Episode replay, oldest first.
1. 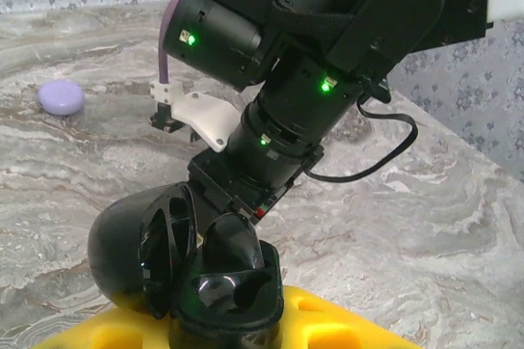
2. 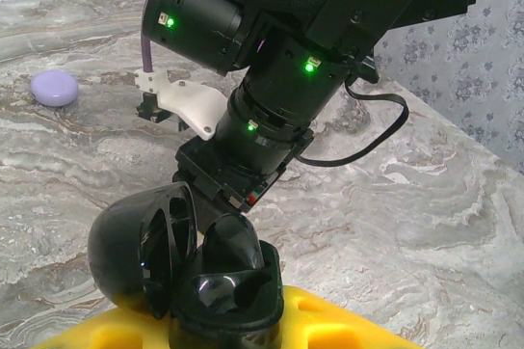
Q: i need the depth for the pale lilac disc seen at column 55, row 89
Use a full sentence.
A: The z-distance from the camera to the pale lilac disc seen at column 55, row 89 is 40.6 centimetres.
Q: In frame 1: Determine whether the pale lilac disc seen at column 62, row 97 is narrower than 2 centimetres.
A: Nope.
